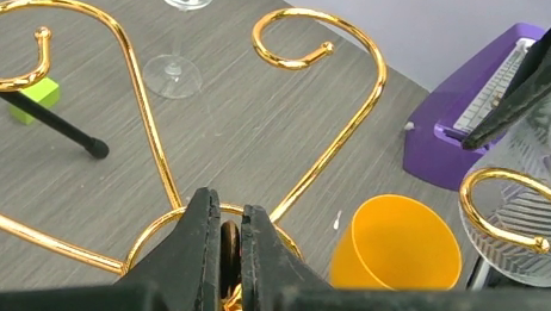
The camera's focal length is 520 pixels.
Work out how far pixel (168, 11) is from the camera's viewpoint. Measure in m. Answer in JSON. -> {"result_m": 0.708}
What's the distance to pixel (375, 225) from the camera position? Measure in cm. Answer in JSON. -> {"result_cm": 40.9}
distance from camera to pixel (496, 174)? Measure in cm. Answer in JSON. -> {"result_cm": 19.9}
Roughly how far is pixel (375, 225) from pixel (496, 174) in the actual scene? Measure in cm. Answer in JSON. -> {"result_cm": 21.5}
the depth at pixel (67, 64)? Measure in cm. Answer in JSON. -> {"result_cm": 60.2}
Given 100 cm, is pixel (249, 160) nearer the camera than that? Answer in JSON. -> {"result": true}
